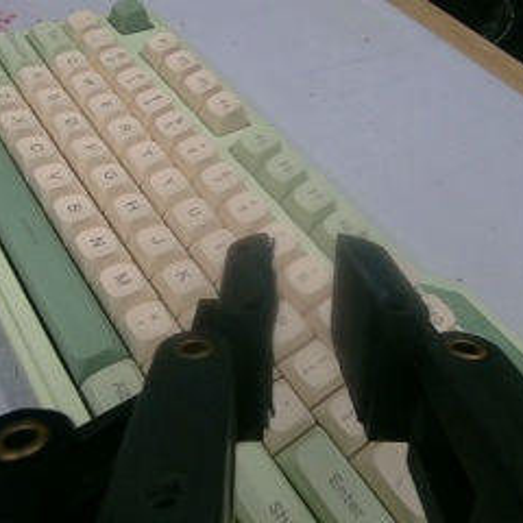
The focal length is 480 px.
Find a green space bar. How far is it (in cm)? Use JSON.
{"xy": [81, 332], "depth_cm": 15.0}
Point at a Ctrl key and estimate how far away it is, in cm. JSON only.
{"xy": [341, 500], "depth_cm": 13.3}
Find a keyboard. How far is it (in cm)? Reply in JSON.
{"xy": [107, 160], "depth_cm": 19.9}
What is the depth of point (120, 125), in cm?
20.9
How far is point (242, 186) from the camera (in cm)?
19.7
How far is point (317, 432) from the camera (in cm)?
14.5
